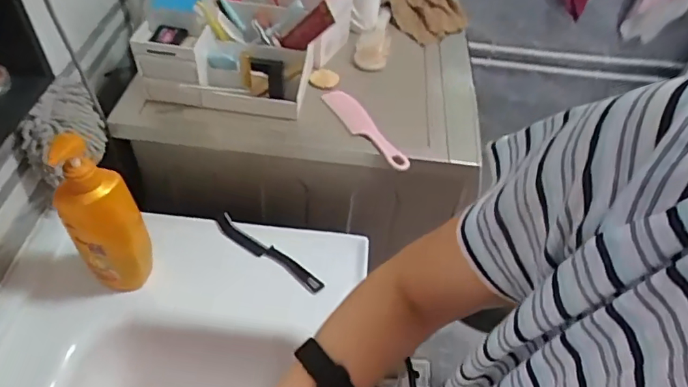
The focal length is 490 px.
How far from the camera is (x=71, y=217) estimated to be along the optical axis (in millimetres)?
594

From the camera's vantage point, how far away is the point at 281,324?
28.51 inches

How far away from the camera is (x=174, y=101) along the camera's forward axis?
0.793 meters

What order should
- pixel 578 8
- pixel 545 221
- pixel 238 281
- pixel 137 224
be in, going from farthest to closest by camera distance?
pixel 578 8, pixel 238 281, pixel 137 224, pixel 545 221

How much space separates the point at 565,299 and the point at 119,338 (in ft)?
2.099

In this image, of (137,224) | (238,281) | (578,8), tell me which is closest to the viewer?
(137,224)

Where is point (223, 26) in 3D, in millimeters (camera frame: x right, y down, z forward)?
(-194, -269, 795)

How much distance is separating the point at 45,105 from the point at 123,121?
0.106 meters

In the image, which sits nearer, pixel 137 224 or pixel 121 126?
pixel 137 224

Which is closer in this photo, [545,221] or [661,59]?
[545,221]

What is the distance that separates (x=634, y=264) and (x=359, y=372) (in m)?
0.268

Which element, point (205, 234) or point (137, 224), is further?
point (205, 234)

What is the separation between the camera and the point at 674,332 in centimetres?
20.5

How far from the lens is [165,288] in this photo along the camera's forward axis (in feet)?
2.387

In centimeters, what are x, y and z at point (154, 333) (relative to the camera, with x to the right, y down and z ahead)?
(-27.2, 20.2, 71.1)

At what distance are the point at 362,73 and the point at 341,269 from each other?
14.50 inches

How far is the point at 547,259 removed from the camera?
28.3 cm

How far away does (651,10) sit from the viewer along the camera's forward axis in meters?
1.984

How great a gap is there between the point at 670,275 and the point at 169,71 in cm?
71.3

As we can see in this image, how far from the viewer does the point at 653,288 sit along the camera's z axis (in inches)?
8.45

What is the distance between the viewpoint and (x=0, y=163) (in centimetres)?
66.6

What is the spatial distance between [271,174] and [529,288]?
55.4cm

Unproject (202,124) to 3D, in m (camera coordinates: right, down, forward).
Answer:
(-0.230, -0.111, 0.801)
